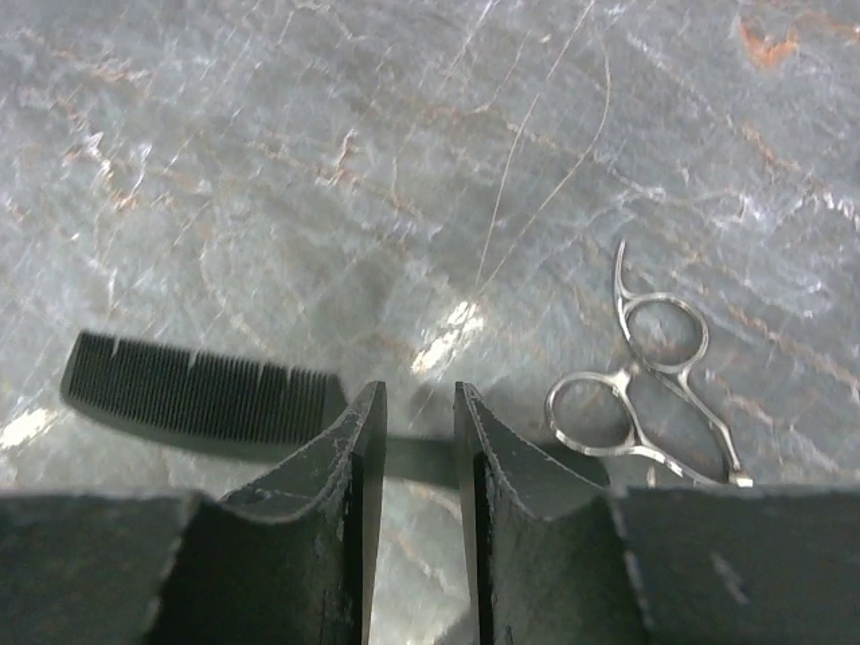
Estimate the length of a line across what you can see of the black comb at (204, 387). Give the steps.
Actual size ≈ 3.5 cm
Edge pixels: (194, 448), (210, 353)
Size in pixels = √((210 - 194)² + (448 - 353)²) = 96 px
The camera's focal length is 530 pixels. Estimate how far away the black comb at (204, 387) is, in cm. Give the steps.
Distance = focal length × actual size / size in pixels = 530 × 3.5 / 96 = 19.3 cm
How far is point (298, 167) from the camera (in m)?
0.19
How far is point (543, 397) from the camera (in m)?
0.17
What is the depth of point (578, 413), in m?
0.16
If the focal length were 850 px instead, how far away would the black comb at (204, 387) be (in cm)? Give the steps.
Distance = focal length × actual size / size in pixels = 850 × 3.5 / 96 = 31.0 cm
